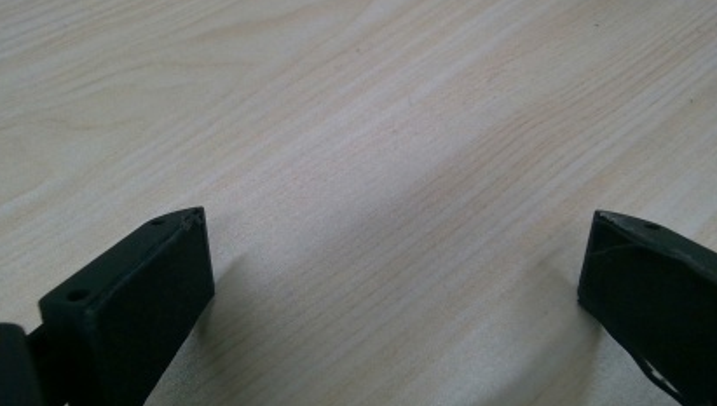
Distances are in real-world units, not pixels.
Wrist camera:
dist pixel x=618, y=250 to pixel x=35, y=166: 157mm
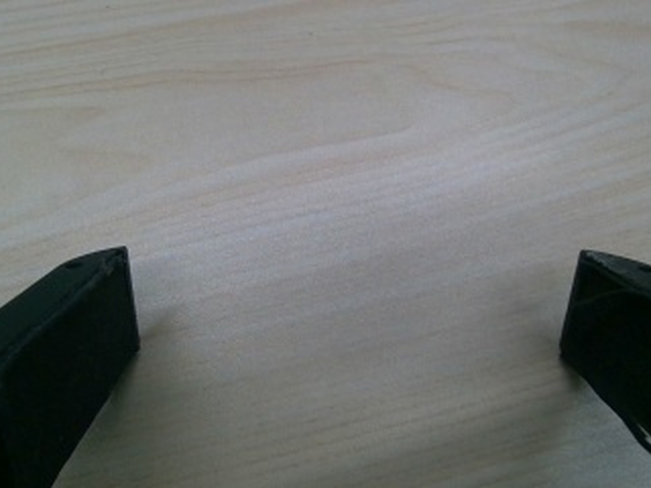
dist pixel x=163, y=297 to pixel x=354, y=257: 46mm
